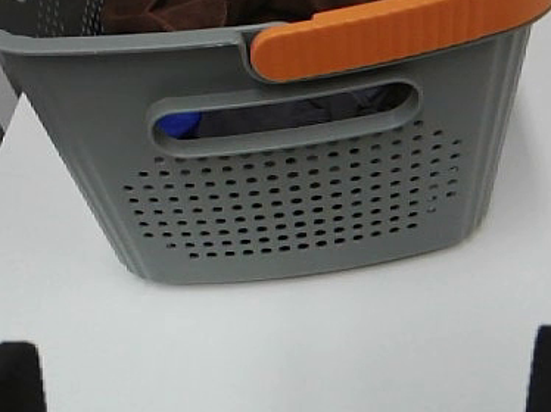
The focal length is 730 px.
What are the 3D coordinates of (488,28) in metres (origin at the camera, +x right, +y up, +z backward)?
(0.085, 0.071, -0.289)

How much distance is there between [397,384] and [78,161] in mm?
198

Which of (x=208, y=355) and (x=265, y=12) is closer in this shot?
(x=208, y=355)

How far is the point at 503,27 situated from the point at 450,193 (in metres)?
0.117

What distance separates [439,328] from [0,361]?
324mm

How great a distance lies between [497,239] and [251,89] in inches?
8.21

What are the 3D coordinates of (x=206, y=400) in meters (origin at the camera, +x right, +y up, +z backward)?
(-0.036, -0.104, -0.388)

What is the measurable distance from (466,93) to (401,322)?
14.1 cm

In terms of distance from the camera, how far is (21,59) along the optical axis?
0.963ft

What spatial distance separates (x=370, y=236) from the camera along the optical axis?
0.402 metres

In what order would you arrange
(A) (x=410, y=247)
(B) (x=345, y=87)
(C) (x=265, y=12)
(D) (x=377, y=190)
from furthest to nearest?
(C) (x=265, y=12), (A) (x=410, y=247), (D) (x=377, y=190), (B) (x=345, y=87)

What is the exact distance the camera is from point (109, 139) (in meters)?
0.329

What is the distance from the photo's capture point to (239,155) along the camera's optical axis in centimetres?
33.9

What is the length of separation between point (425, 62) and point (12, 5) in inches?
7.88

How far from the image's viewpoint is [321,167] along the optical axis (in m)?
0.350

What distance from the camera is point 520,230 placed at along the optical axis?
1.432 feet

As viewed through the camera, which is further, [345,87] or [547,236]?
[547,236]

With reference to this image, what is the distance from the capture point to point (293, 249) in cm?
40.2

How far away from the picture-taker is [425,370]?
0.386 meters

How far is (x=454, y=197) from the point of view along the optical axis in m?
0.389

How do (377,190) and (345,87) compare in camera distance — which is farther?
(377,190)

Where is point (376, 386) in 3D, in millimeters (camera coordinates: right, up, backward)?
(53, -94, -383)

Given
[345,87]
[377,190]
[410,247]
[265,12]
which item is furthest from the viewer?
[265,12]
